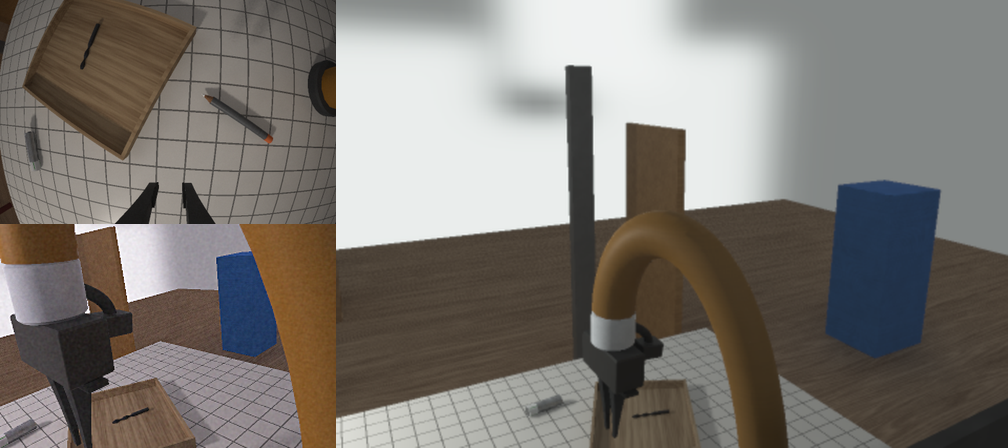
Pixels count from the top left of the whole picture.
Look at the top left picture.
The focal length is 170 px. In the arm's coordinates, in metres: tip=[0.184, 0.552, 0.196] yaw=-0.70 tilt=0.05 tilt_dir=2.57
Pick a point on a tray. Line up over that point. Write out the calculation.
Tray: at (108, 68)
Where the gripper would land: (176, 153)
Gap right in the picture ≈ -0.094 m
Gap up in the picture ≈ 0.116 m
Picture right, in the arm's axes = (cos(yaw), sin(yaw)) = (cos(-0.70), sin(-0.70)) = (0.765, -0.644)
Picture up, in the arm's axes = (-sin(yaw), cos(yaw)) = (0.644, 0.765)
Move = gap right × picture right + gap up × picture up = -0.094 × (0.765, -0.644) + 0.116 × (0.644, 0.765) = (0.003, 0.149) m
Target = tip + move = (0.184, 0.552) + (0.003, 0.149) = (0.187, 0.701) m
Distance to move = √(0.003² + 0.149²) = 0.149 m
Lined up before the move (within 0.02 m)? 0.149 ≥ 0.02, so no
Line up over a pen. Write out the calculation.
Pen: at (239, 117)
Where the gripper would land: (176, 153)
Gap right in the picture ≈ 0.078 m
Gap up in the picture ≈ 0.047 m
Picture right, in the arm's axes = (cos(yaw), sin(yaw)) = (cos(-0.70), sin(-0.70)) = (0.765, -0.644)
Picture up, in the arm's axes = (-sin(yaw), cos(yaw)) = (0.644, 0.765)
Move = gap right × picture right + gap up × picture up = 0.078 × (0.765, -0.644) + 0.047 × (0.644, 0.765) = (0.090, -0.014) m
Target = tip + move = (0.184, 0.552) + (0.090, -0.014) = (0.274, 0.538) m
Distance to move = √(0.090² + (-0.014)²) = 0.091 m
Lined up before the move (within 0.02 m)? 0.091 ≥ 0.02, so no
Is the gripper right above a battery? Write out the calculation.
Battery: at (32, 151)
Where the gripper would land: (176, 153)
Gap right in the picture ≈ -0.253 m
Gap up in the picture ≈ -0.007 m
Picture right, in the arm's axes = (cos(yaw), sin(yaw)) = (cos(-0.70), sin(-0.70)) = (0.765, -0.644)
Picture up, in the arm's axes = (-sin(yaw), cos(yaw)) = (0.644, 0.765)
Move = gap right × picture right + gap up × picture up = -0.253 × (0.765, -0.644) + (-0.007) × (0.644, 0.765) = (-0.198, 0.158) m
Target = tip + move = (0.184, 0.552) + (-0.198, 0.158) = (-0.014, 0.710) m
Distance to move = √((-0.198)² + 0.158²) = 0.253 m
Lined up (within 0.02 m)? 0.253 ≥ 0.02, so no
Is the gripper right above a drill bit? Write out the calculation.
Drill bit: at (90, 45)
Where the gripper would land: (176, 153)
Gap right in the picture ≈ -0.126 m
Gap up in the picture ≈ 0.154 m
Picture right, in the arm's axes = (cos(yaw), sin(yaw)) = (cos(-0.70), sin(-0.70)) = (0.765, -0.644)
Picture up, in the arm's axes = (-sin(yaw), cos(yaw)) = (0.644, 0.765)
Move = gap right × picture right + gap up × picture up = -0.126 × (0.765, -0.644) + 0.154 × (0.644, 0.765) = (0.003, 0.199) m
Target = tip + move = (0.184, 0.552) + (0.003, 0.199) = (0.187, 0.751) m
Distance to move = √(0.003² + 0.199²) = 0.199 m
Lined up (within 0.02 m)? 0.199 ≥ 0.02, so no
